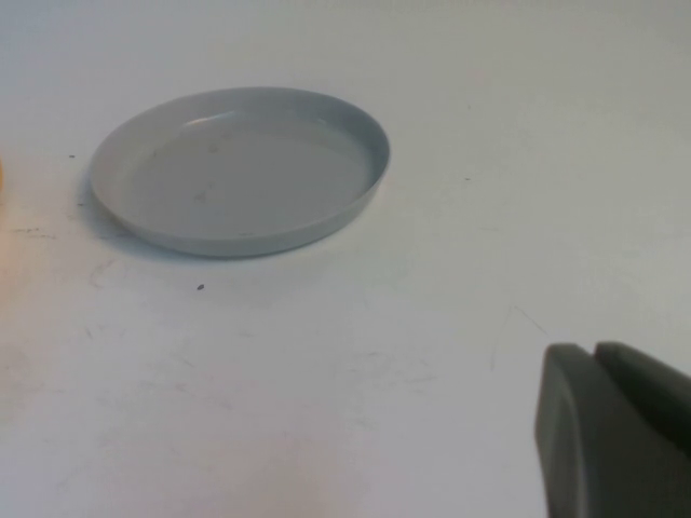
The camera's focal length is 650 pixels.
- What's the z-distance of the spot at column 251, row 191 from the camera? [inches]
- 15.9 inches or so.
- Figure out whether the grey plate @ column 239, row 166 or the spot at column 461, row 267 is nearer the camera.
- I'd say the spot at column 461, row 267.
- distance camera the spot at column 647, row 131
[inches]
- I'd say 18.6 inches.
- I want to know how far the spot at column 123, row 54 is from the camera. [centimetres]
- It's roughly 56.6 centimetres from the lens.
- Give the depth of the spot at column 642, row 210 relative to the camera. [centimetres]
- Looks like 39.5 centimetres.
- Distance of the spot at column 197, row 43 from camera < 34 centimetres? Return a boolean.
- False
